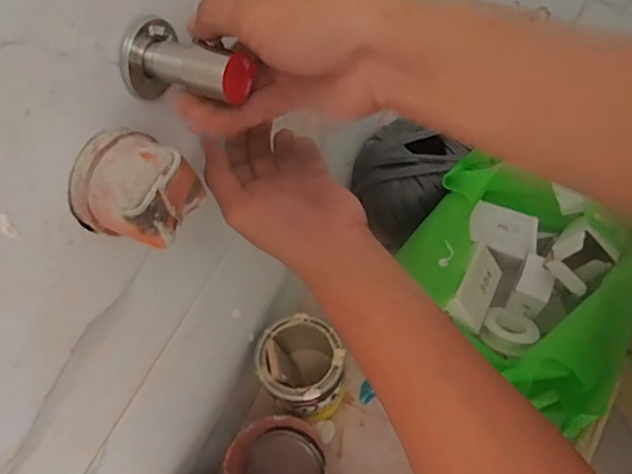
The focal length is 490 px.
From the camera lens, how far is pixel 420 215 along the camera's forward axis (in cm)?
72.6

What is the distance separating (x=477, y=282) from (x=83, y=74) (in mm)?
474

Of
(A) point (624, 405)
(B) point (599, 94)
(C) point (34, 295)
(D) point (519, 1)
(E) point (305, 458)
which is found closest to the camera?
(B) point (599, 94)

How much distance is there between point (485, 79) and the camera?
0.23 m

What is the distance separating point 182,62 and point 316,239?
0.14 metres

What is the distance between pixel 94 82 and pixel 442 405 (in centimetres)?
26.4

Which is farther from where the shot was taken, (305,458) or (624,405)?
(624,405)

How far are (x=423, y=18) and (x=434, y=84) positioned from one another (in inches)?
1.19

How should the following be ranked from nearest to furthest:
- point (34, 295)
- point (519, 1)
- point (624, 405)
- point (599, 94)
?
point (599, 94) → point (34, 295) → point (624, 405) → point (519, 1)

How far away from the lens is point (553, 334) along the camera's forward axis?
1.690ft

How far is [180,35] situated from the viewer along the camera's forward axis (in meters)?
0.30

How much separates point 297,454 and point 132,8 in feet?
1.60

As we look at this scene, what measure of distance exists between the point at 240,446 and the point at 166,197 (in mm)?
379

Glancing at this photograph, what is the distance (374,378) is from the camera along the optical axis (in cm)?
30.7

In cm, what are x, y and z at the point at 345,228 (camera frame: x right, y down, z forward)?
(2.1, -0.6, 34.1)

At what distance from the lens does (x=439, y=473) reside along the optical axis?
0.890 ft

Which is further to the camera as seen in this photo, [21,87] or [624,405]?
[624,405]

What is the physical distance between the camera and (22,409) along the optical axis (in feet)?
0.95

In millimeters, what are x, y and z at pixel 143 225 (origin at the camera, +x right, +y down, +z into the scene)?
(-94, -6, 269)

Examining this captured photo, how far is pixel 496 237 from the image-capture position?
0.64 m

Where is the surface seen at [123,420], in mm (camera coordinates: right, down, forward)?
(-158, 151, 408)

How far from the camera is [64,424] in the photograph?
1.104 ft

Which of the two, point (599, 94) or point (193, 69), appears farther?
point (193, 69)
